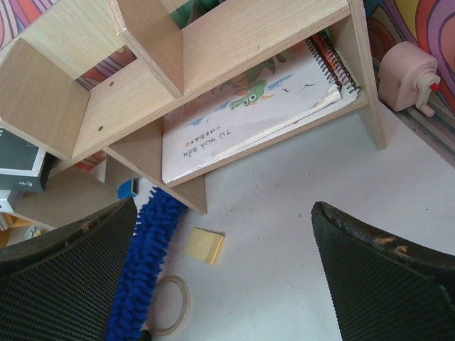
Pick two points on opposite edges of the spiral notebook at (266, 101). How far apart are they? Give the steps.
True span ≈ 29.7 cm
Edges: (162, 154), (342, 64)
Span in pixels = √((342 - 162)² + (154 - 64)²) = 201 px
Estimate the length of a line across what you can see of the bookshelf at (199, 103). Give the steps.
True span ≈ 31.8 cm
Edges: (199, 18), (201, 212)
Span in pixels = √((201 - 199)² + (212 - 18)²) = 194 px
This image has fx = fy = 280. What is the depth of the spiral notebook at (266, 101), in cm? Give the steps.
Distance = focal length · true span / span in pixels = 280 · 29.7 / 201 = 41.4 cm
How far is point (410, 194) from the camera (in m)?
0.379
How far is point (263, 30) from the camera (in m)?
0.294
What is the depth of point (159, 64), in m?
0.281
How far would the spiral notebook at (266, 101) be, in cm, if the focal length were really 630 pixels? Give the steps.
Distance = focal length · true span / span in pixels = 630 · 29.7 / 201 = 93.1 cm
